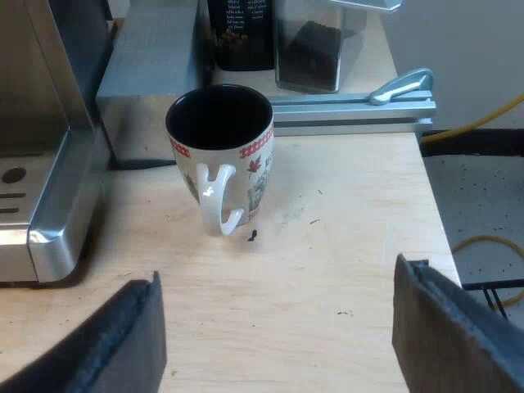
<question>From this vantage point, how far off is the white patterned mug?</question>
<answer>About 35.6 cm.</answer>
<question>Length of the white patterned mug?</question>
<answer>11.5 cm, roughly.</answer>
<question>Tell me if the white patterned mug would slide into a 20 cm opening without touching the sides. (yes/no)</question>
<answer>yes</answer>
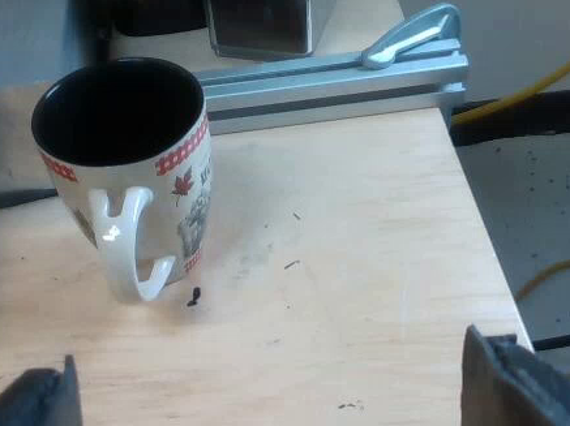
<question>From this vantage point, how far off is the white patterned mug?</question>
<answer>About 34.9 cm.</answer>
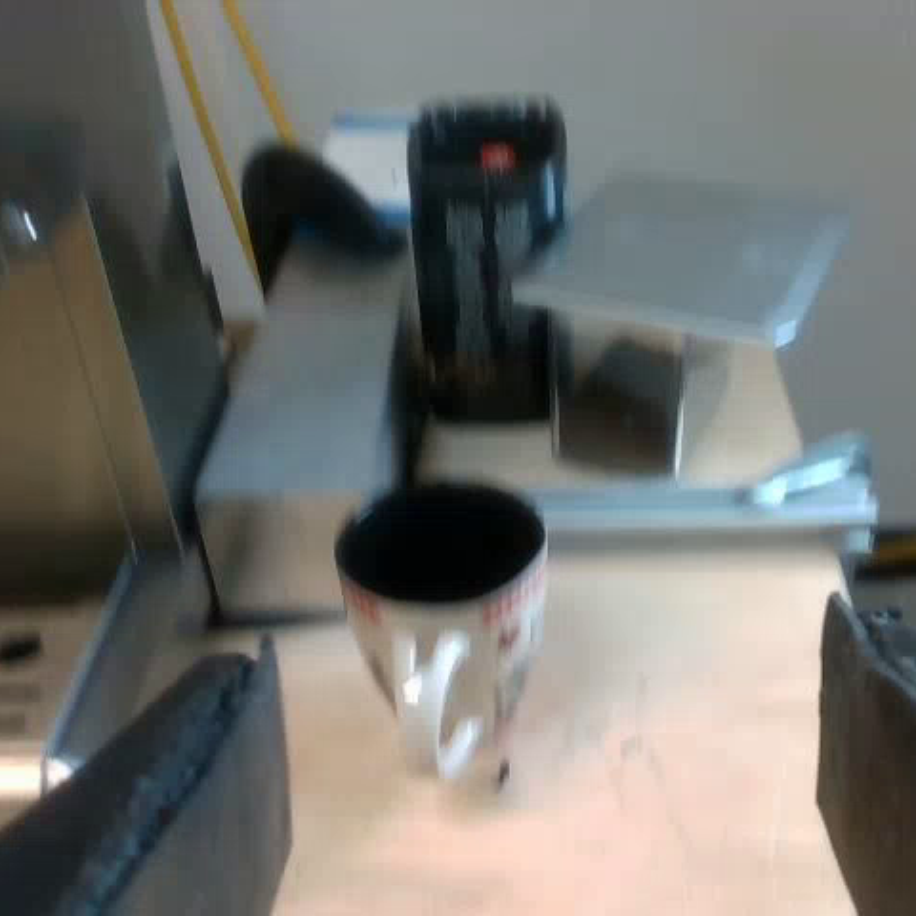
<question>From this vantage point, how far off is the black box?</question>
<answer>About 60.3 cm.</answer>
